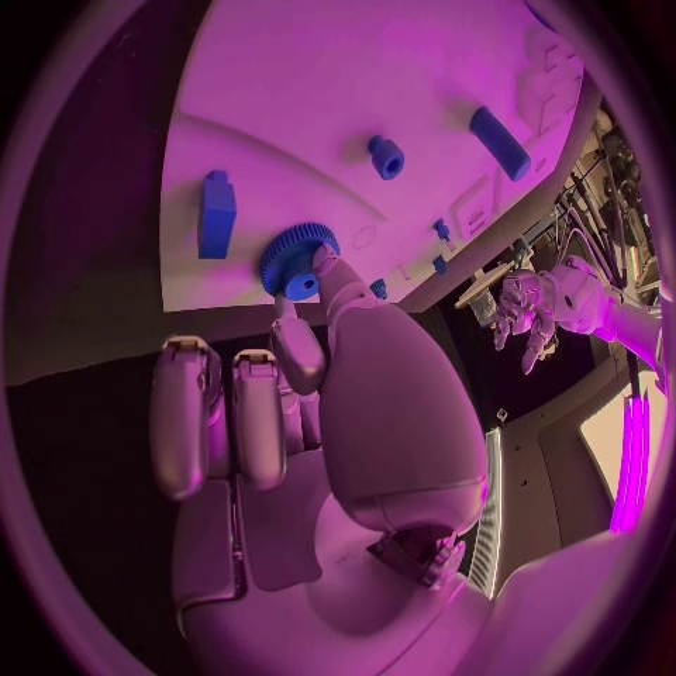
### What's the z-distance of the gear at 296,257 from the camera? Reply in plain English.
About 11.7 centimetres.

### the surface at 478,395 or the surface at 269,302 nearer to camera
Reply in plain English.
The closer one is the surface at 269,302.

### Could you work out the distance between the gear at 296,257 and the surface at 185,217? Reply in plain English.
Close to 6.9 centimetres.

### Camera distance of the surface at 209,276? Reply in plain English.
Looks like 11.0 centimetres.

